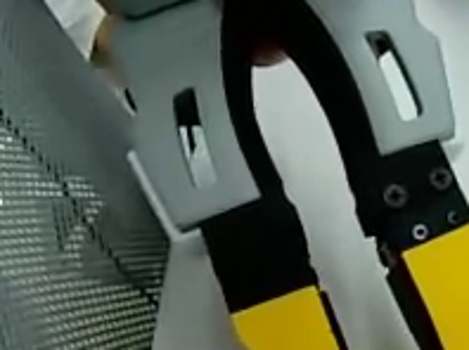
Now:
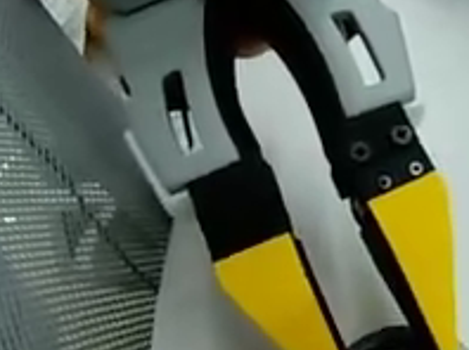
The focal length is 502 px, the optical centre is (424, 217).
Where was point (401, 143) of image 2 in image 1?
[439, 188]
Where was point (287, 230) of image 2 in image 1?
[313, 282]
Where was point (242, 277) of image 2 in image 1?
[261, 330]
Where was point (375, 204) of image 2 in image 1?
[409, 256]
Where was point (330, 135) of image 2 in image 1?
[358, 169]
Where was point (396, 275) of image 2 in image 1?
[428, 332]
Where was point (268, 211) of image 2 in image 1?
[293, 260]
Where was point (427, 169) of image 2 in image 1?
[467, 218]
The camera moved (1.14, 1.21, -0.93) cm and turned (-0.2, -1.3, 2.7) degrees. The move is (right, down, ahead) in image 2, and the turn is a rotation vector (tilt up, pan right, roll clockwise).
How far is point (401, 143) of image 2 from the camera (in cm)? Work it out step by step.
In image 1: (439, 188)
Lens distortion: small
Corrected for the turn = (439, 188) rotated by (0.2, 1.3, -2.7) degrees = (449, 185)
Parallax in x = 449 − 401 = 48 px
Pixels from centre = 449 − 424 = 25 px
Depth = (focal length × move right − pixels from centre × move ahead) ÷ parallax = (502 × 1.14 − 25 × (-0.93)) ÷ 48 = (572.28 − (-23.25)) ÷ 48 = 595.53 ÷ 48 = 12.4 cm
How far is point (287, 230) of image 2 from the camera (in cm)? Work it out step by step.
In image 1: (313, 282)
Lens distortion: small
Corrected for the turn = (313, 282) rotated by (0.2, 1.3, -2.7) degrees = (328, 285)
Parallax in y = 285 − 230 = 55 px
Pixels from centre = 285 − 217 = 68 px
Depth = (focal length × move down − pixels from centre × move ahead) ÷ parallax = (502 × 1.21 − 68 × (-0.93)) ÷ 55 = (607.42 − (-63.24)) ÷ 55 = 670.66 ÷ 55 = 12.2 cm
